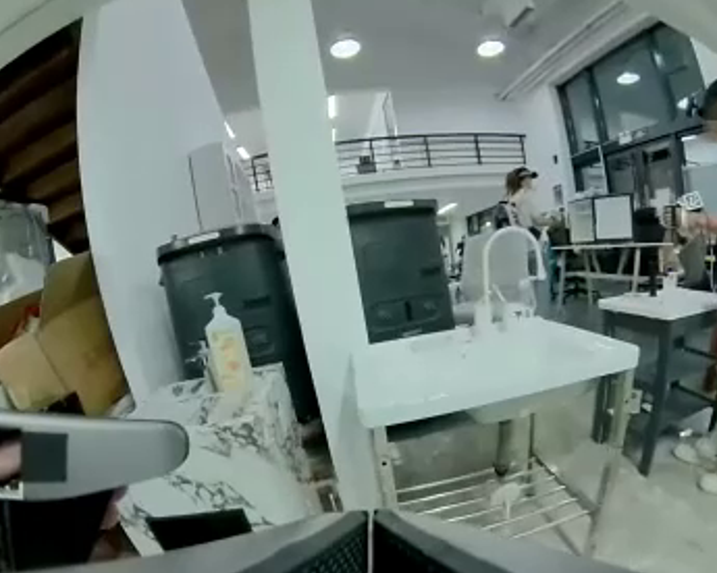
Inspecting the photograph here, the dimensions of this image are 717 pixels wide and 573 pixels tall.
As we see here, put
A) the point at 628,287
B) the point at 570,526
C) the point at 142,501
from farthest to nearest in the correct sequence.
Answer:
the point at 628,287 > the point at 570,526 > the point at 142,501

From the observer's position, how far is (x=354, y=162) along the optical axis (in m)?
6.53

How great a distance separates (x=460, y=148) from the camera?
6518 mm

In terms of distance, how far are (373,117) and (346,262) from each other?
640.3 centimetres

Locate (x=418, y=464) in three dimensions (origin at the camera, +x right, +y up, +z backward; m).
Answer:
(0.289, -0.839, -1.311)

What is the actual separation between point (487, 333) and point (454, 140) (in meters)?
6.61

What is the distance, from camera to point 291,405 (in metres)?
1.00

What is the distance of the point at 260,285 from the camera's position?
1319 millimetres

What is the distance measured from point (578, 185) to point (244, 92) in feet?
21.77

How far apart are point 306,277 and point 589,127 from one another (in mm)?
6957

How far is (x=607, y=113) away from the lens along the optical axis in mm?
4679

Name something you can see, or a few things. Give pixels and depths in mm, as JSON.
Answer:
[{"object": "soap bottle", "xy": [221, 353], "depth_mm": 897}, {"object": "white washbasin", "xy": [491, 366], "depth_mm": 702}]

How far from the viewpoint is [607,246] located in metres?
2.58

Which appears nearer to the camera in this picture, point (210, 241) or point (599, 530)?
point (599, 530)

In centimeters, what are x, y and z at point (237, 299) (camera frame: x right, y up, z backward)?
(-51.1, -4.5, -130.1)

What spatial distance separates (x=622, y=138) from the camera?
4426mm

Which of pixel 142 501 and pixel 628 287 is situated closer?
pixel 142 501

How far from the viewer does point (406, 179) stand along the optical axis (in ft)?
21.19
